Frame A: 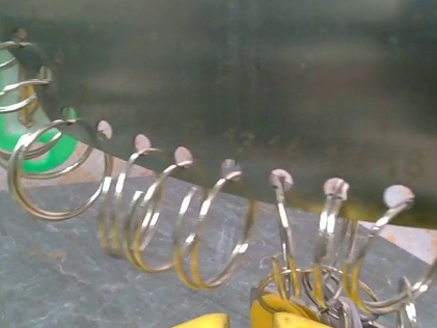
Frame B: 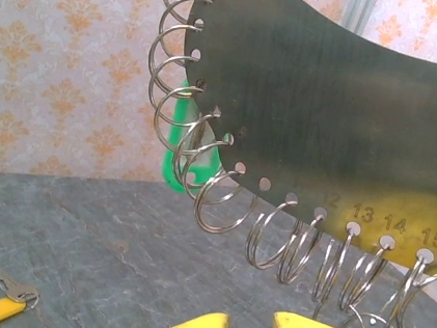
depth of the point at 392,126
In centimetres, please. 10.1
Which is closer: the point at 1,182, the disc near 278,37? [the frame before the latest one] disc near 278,37
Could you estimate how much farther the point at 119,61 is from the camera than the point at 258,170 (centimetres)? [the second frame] 50.6
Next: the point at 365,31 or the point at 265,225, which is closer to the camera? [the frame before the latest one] point at 365,31
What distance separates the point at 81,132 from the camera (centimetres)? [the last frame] 65.5
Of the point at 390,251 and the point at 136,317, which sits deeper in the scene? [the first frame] point at 390,251
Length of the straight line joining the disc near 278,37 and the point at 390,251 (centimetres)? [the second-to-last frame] 56.5
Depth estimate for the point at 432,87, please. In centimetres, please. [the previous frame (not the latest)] 5.9
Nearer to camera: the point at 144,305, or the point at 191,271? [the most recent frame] point at 144,305
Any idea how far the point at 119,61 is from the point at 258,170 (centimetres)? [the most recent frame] 55.3
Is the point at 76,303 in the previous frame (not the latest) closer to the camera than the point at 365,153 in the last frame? No
